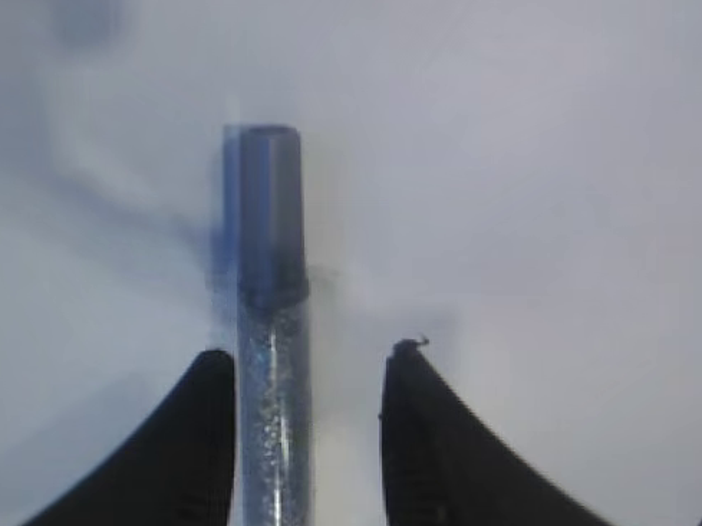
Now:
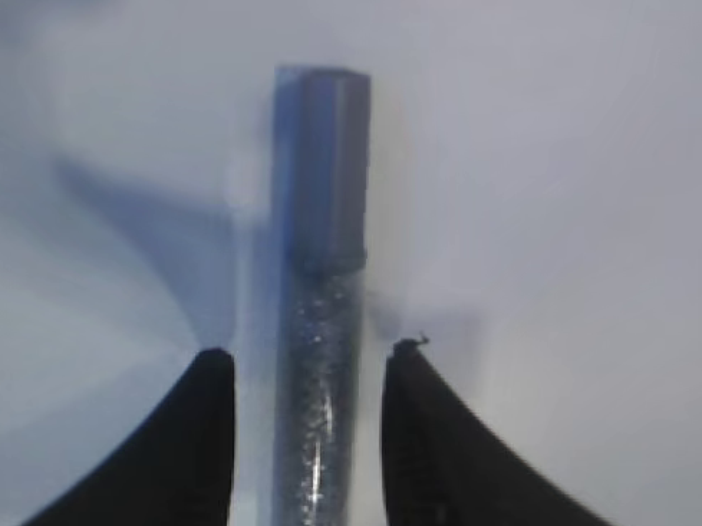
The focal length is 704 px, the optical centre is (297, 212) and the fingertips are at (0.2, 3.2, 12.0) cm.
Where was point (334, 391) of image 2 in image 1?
[287, 412]
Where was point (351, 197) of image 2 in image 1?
[289, 238]
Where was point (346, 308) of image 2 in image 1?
[292, 335]
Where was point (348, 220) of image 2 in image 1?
[289, 258]
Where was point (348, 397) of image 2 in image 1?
[301, 416]
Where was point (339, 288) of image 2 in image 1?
[285, 319]
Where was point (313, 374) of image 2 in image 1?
[267, 398]
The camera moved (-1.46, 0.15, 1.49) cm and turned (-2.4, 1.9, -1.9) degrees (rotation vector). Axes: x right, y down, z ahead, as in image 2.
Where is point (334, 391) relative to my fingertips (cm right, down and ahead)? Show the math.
Match in image 1: (287, 412)
Lens distortion: small
With the camera's turn undone = (287, 412) rotated by (2.4, -1.9, 1.9) degrees = (258, 380)
Parallax in x = 258 - 334 = -76 px
Pixels from centre = 258 - 297 = -39 px
Depth = (focal length × move right - pixels from centre × move ahead) / parallax = (704 × (-1.46) - (-39) × 1.49) / (-76) = (-1027.84 - (-58.11)) / (-76) = -969.73 / (-76) = 12.8 cm
Right of the camera = (x - centre x) × depth / focal length = (334 - 297) × 12.8 / 704 = 0.7 cm
Down from the camera = (y - centre y) × depth / focal length = (391 - 212) × 12.8 / 704 = 3.3 cm
From the fingertips = (right, down, depth) - fingertips = (0.7, 3.3, 12.8) - (0.2, 3.2, 12.0) = (0.5, 0.1, 0.8) cm
If I closed now, would that point be between the fingertips? maybe
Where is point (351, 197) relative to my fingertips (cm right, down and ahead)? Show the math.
Match in image 1: (289, 238)
Lens distortion: small
With the camera's turn undone = (289, 238) rotated by (2.4, -1.9, 1.9) degrees = (265, 208)
Parallax in x = 265 - 351 = -86 px
Pixels from centre = 265 - 297 = -32 px
Depth = (focal length × move right - pixels from centre × move ahead) / parallax = (704 × (-1.46) - (-32) × 1.49) / (-86) = (-1027.84 - (-47.68)) / (-86) = -980.16 / (-86) = 11.4 cm
Right of the camera = (x - centre x) × depth / focal length = (351 - 297) × 11.4 / 704 = 0.9 cm
Down from the camera = (y - centre y) × depth / focal length = (197 - 212) × 11.4 / 704 = -0.2 cm
From the fingertips = (right, down, depth) - fingertips = (0.9, -0.2, 11.4) - (0.2, 3.2, 12.0) = (0.7, -3.4, -0.6) cm
If I closed now, would that point be between the fingertips? no
